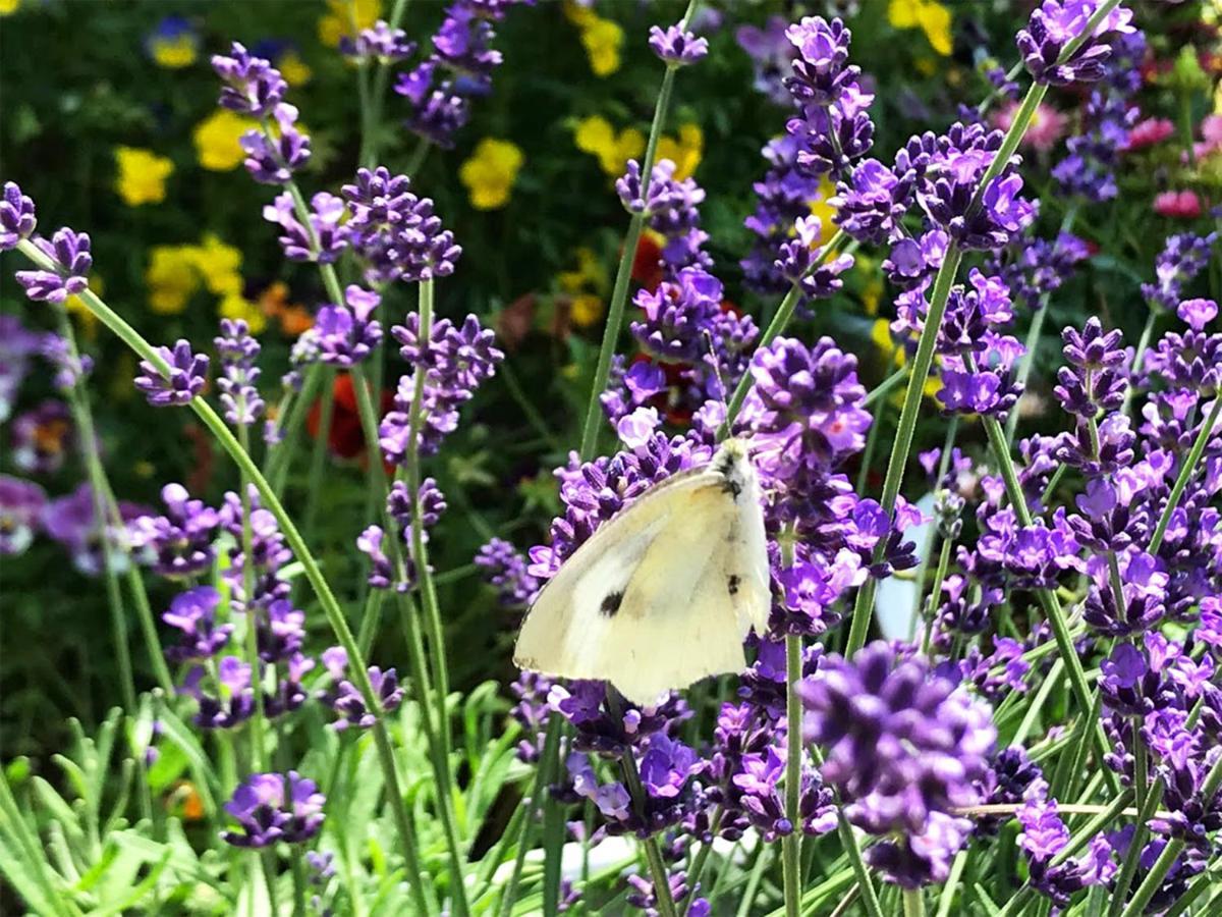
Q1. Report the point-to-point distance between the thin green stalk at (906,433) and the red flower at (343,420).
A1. 33.1 centimeters

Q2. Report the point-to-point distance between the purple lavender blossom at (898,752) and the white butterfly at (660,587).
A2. 8.1 centimeters

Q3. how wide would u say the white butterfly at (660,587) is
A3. 2.8 centimeters

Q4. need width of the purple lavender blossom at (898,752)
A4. 2.5 centimeters

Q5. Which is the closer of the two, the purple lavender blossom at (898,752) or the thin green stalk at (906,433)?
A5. the purple lavender blossom

